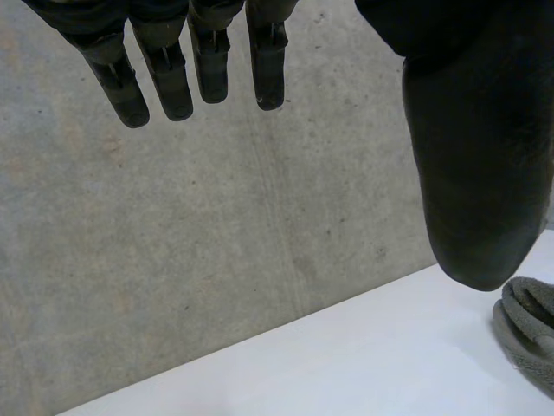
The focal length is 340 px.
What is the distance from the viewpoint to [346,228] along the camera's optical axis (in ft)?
2.342

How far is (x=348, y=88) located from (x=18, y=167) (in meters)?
0.601

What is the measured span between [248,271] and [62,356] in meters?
0.340

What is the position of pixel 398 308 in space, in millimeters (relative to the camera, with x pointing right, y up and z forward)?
(233, -188, 653)

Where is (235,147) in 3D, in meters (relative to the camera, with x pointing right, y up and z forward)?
(-0.079, 0.117, 0.629)

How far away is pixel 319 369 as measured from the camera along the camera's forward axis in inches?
21.21

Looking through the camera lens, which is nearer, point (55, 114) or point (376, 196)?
point (55, 114)

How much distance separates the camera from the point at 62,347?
56.2cm

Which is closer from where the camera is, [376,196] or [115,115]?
[115,115]

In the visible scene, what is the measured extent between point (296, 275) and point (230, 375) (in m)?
0.221

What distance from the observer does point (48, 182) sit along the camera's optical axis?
538 millimetres

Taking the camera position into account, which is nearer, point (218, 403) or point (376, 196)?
point (218, 403)

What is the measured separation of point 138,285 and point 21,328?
18.7 centimetres

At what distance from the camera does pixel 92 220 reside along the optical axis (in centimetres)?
56.2

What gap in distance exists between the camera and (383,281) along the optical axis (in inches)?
29.58

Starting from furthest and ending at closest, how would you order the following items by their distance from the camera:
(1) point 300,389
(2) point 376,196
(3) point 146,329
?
1. (2) point 376,196
2. (3) point 146,329
3. (1) point 300,389

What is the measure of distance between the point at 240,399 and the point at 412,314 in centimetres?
34.0

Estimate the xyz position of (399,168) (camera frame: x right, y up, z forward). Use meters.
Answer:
(0.267, 0.093, 0.744)

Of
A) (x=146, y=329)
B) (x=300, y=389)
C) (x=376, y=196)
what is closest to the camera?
(x=300, y=389)

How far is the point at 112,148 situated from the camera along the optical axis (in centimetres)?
56.4

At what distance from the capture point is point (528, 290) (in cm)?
48.0

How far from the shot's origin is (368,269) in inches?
29.06

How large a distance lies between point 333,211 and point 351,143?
0.147 metres
